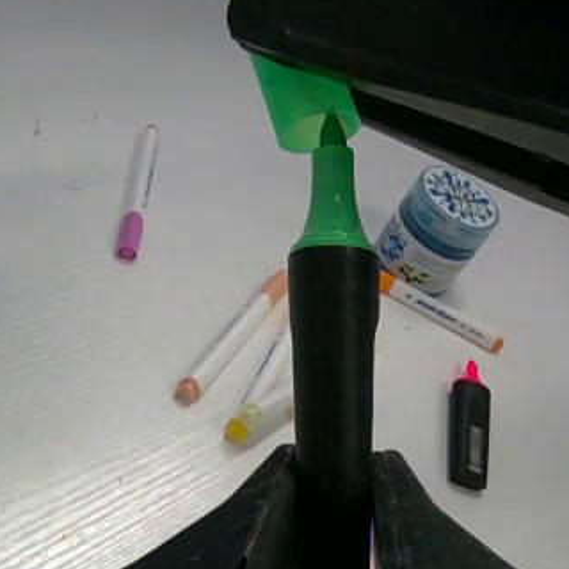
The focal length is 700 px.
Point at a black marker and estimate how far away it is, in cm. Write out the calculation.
Location: (333, 392)
Edges: (294, 390), (372, 390)
Apparent size = 372 - 294 = 78 px
Physical size ≈ 1.4 cm
Depth = focal length · physical size / apparent size = 700 · 1.4 / 78 = 12.6 cm
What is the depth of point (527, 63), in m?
0.110
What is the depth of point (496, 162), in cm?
14.7
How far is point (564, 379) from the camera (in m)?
0.528
